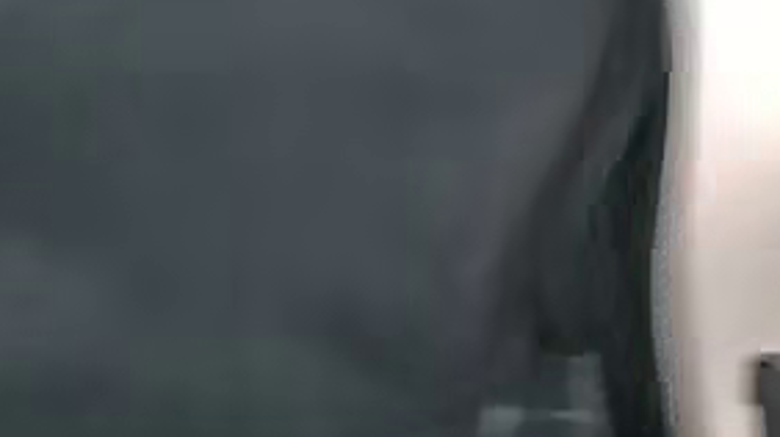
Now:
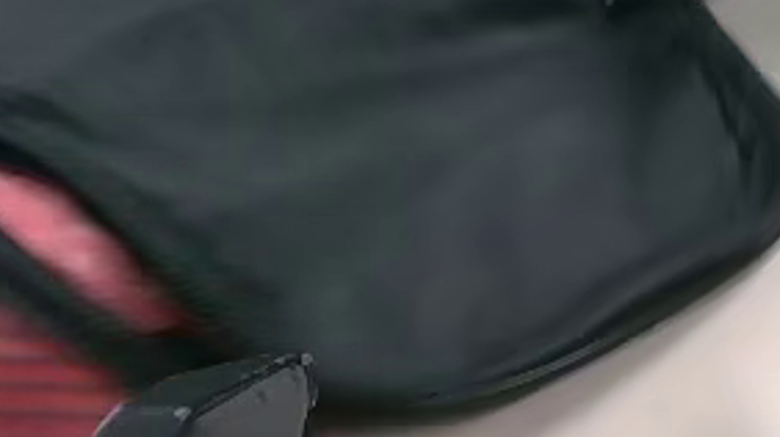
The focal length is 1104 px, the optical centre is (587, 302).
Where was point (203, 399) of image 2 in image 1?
on the gripper
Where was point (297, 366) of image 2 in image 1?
on the gripper
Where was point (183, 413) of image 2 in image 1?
on the gripper
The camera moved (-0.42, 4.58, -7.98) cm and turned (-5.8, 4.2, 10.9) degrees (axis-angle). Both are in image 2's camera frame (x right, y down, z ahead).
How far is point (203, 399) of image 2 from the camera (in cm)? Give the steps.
Same point in image 1: it moves with the camera, so can't triangulate
Depth by eye ≈ 8.0 cm
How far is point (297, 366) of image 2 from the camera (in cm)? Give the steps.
Same point in image 1: it moves with the camera, so can't triangulate
Depth by eye ≈ 10.0 cm
